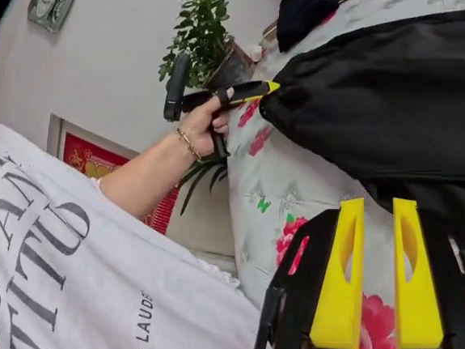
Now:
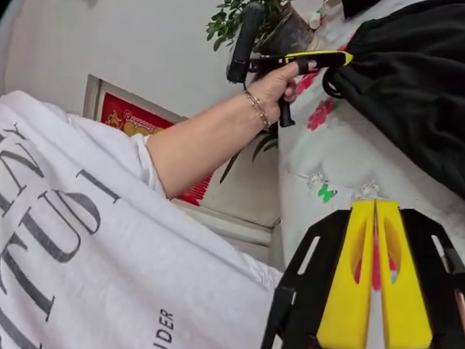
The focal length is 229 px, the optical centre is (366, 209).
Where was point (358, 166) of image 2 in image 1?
[285, 180]
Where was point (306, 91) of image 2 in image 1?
[249, 121]
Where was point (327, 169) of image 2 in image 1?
[264, 186]
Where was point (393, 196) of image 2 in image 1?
[307, 198]
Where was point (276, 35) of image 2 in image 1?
[221, 71]
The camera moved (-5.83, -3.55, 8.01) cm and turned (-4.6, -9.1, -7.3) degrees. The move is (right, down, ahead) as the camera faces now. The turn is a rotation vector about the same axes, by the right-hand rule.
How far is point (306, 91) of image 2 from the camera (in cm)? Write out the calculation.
In image 1: (249, 121)
Lens distortion: too large to triangulate
Estimated depth ≈ 57.3 cm
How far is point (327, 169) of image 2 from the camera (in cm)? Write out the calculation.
In image 1: (264, 186)
Lens distortion: too large to triangulate
Estimated depth ≈ 35.2 cm
